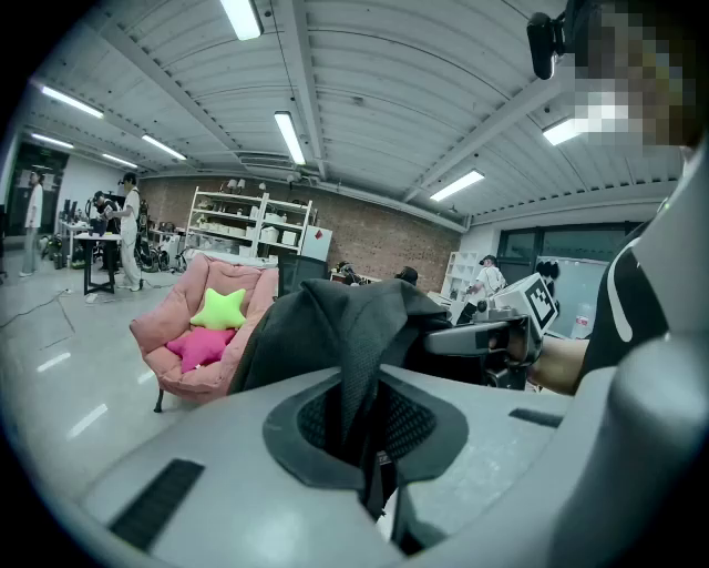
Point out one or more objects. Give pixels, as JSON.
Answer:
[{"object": "armchair", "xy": [178, 373]}, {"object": "backpack", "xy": [343, 323]}]

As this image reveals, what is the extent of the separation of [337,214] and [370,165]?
4.610ft

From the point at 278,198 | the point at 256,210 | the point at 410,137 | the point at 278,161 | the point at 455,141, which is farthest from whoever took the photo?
the point at 278,198

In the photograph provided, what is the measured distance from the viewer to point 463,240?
13.686 ft

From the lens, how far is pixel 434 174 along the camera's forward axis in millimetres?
2346

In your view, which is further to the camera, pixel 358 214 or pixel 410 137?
pixel 358 214

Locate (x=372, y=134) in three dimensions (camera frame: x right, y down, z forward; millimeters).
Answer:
(226, -2224, 2013)

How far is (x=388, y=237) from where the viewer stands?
412.3 cm

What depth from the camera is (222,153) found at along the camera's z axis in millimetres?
2694

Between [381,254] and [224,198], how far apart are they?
4103 mm

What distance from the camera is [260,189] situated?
3.214 m

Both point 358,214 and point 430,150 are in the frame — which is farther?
point 358,214

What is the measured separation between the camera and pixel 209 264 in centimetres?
95.9

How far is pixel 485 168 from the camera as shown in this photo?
188.2 cm

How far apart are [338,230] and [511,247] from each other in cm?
404.6

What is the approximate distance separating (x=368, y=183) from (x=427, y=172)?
61.80 inches

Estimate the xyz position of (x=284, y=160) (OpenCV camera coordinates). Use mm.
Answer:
(-1481, -2487, 2772)

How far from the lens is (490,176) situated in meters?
2.029
